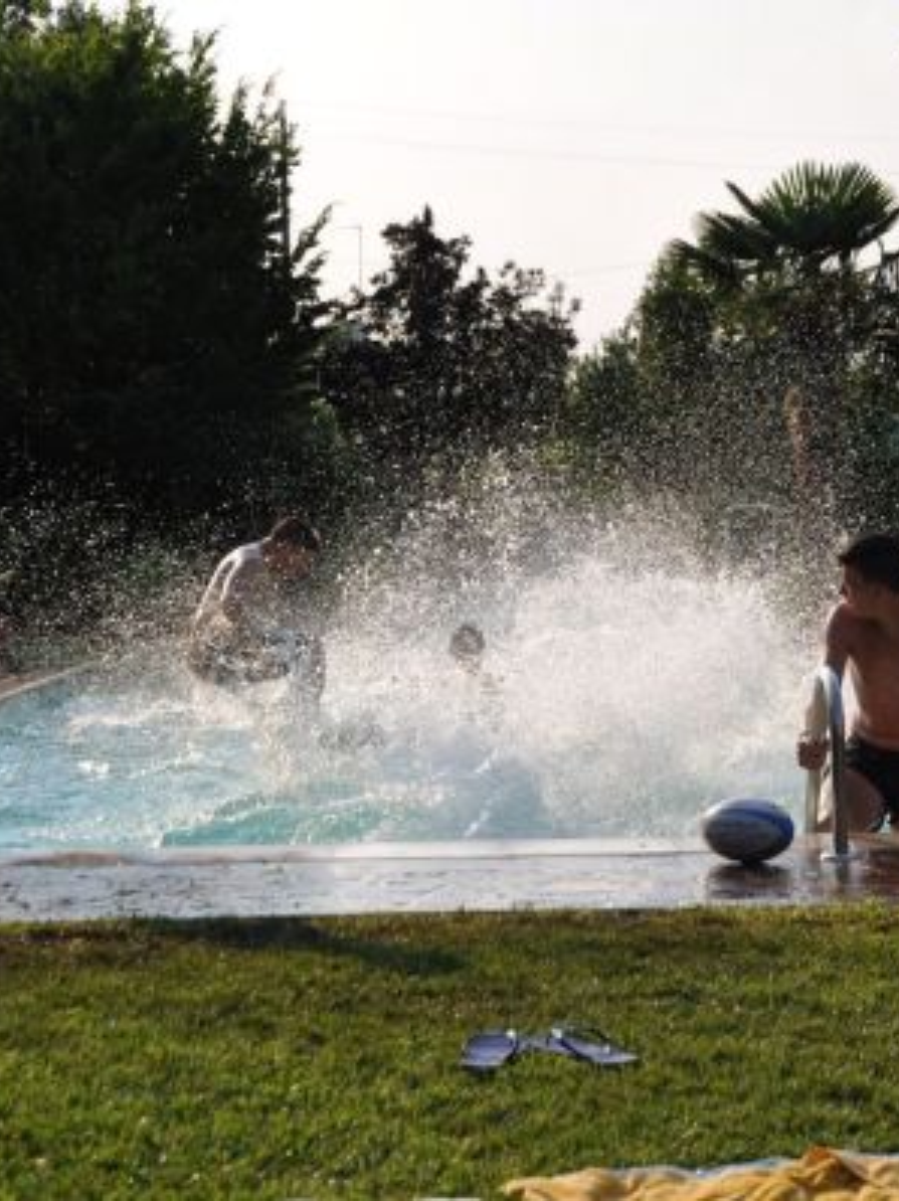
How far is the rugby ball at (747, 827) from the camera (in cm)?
608.6
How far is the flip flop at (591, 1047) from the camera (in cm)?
404.5
